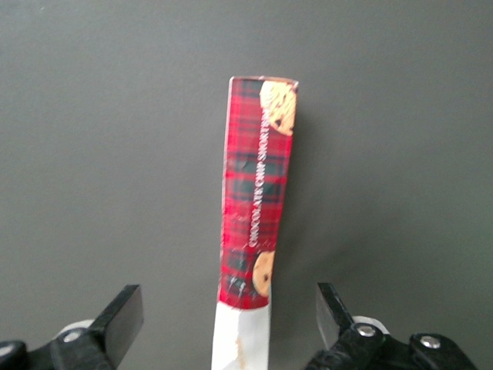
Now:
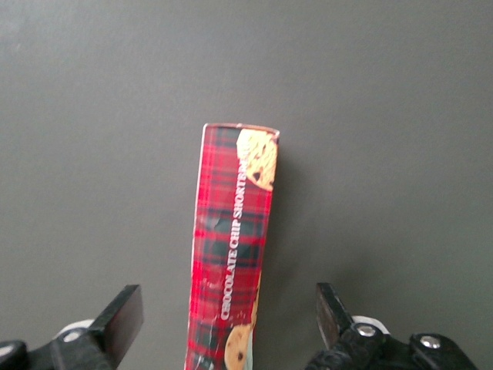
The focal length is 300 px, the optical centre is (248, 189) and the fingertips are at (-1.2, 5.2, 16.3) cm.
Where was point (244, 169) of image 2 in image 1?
[267, 117]
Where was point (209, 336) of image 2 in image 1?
[239, 261]
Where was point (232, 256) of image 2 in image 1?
[258, 193]
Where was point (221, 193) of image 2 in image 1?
[247, 138]
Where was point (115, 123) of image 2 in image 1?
[139, 83]
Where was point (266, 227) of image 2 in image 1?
[286, 167]
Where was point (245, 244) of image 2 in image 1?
[269, 183]
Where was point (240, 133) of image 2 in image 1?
[263, 85]
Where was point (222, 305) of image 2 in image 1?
[250, 235]
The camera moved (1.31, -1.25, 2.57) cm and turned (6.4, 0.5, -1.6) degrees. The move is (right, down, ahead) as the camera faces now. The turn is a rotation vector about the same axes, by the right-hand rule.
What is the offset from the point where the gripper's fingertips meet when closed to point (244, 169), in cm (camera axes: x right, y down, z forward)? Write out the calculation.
In image 1: (267, 117)
Lens distortion: small
With the camera's turn undone = (267, 117) rotated by (-6.4, -0.5, 1.6) degrees = (266, 152)
Parallax in x = 266 - 244 = 22 px
Pixels from centre = 266 - 248 = 18 px
Depth = (focal length * move right - pixels from centre * move ahead) / parallax = (300 * 1.31 - 18 * 2.57) / 22 = (393 - 46.26) / 22 = 346.74 / 22 = 15.8 cm
Right of the camera = (x - centre x) * depth / focal length = (244 - 248) * 15.8 / 300 = -0.2 cm
Down from the camera = (y - centre y) * depth / focal length = (169 - 189) * 15.8 / 300 = -1.1 cm
From the fingertips = (right, down, depth) - fingertips = (-0.2, -1.1, 15.8) - (-1.2, 5.2, 16.3) = (1.0, -6.3, -0.5) cm
Would closing now pinch that exact spot? no
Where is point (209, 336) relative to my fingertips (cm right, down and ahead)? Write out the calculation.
In image 1: (239, 261)
Lens distortion: small
With the camera's turn undone = (239, 261) rotated by (-6.4, -0.5, 1.6) degrees = (233, 297)
Parallax in y = 297 - 336 = -39 px
Pixels from centre = 297 - 189 = 108 px
Depth = (focal length * move down - pixels from centre * move ahead) / parallax = (300 * (-1.25) - 108 * 2.57) / (-39) = (-375 - 277.56) / (-39) = -652.56 / (-39) = 16.7 cm
Right of the camera = (x - centre x) * depth / focal length = (209 - 248) * 16.7 / 300 = -2.2 cm
Down from the camera = (y - centre y) * depth / focal length = (336 - 189) * 16.7 / 300 = 8.2 cm
From the fingertips = (right, down, depth) - fingertips = (-2.2, 8.2, 16.7) - (-1.2, 5.2, 16.3) = (-1.0, 3.0, 0.4) cm
Would closing now pinch that exact spot? no
